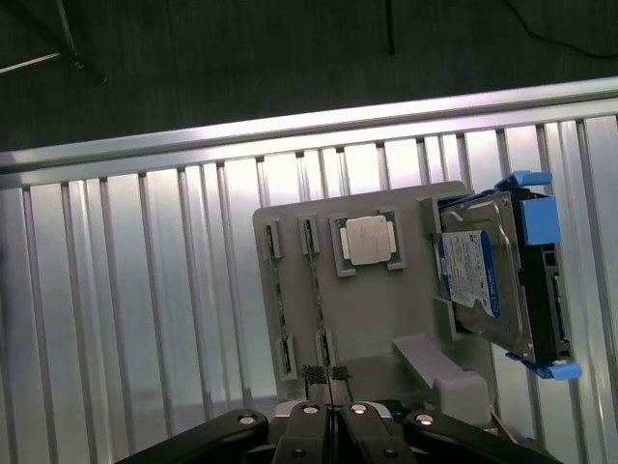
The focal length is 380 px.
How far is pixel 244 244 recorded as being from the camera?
374 millimetres

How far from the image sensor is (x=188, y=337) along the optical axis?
14.74 inches

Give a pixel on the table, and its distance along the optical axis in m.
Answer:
[116, 318], 0.376 m

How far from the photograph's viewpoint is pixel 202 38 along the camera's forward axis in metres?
1.250

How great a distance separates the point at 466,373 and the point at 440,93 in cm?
119.3

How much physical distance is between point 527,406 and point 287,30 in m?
1.256

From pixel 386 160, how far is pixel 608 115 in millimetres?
228

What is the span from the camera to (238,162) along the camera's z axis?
14.91 inches

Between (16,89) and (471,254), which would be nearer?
(471,254)

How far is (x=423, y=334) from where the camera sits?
36.3cm

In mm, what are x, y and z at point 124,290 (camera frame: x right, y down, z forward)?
(-183, 54, 376)

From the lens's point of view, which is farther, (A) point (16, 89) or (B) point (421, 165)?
(A) point (16, 89)

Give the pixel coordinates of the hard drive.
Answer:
[478, 281]

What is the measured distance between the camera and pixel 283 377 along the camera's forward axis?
0.344 m

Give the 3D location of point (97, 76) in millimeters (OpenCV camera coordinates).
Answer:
(-685, -518, 1221)

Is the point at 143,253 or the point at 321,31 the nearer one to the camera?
the point at 143,253

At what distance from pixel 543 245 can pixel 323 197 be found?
0.204 meters

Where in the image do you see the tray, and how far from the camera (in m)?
(386,318), 0.364 m

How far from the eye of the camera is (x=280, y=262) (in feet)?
1.203

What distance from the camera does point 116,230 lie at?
14.88 inches
